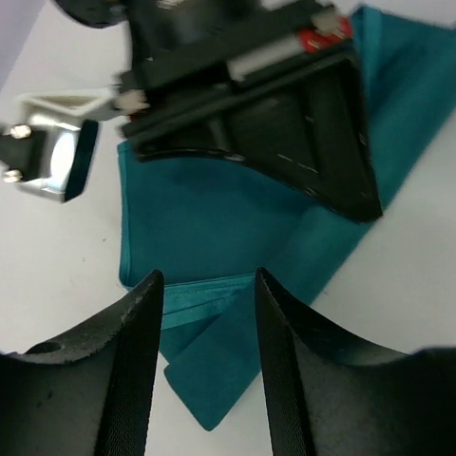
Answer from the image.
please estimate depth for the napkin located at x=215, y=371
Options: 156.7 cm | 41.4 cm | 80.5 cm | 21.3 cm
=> 21.3 cm
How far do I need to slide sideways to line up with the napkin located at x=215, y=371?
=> right 0.4 cm
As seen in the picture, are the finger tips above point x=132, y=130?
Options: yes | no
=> no
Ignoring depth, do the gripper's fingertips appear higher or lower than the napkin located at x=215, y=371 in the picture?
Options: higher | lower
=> higher
